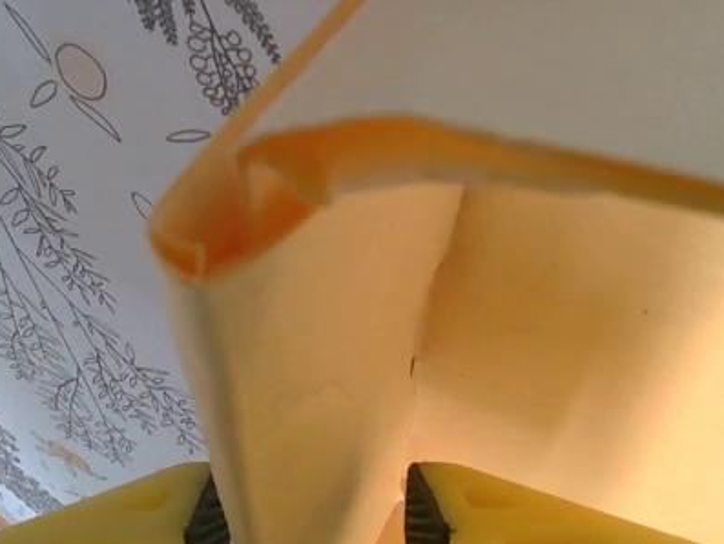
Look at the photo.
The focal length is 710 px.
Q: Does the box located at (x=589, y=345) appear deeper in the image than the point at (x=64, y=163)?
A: no
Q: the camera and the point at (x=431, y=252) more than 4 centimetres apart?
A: yes
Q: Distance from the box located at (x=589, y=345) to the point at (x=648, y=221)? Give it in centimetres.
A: 2.1 centimetres
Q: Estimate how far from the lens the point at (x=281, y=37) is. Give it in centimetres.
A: 8.0 centimetres
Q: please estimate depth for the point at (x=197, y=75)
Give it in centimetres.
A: 8.9 centimetres
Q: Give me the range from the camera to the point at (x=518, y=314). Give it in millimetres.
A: 93 millimetres
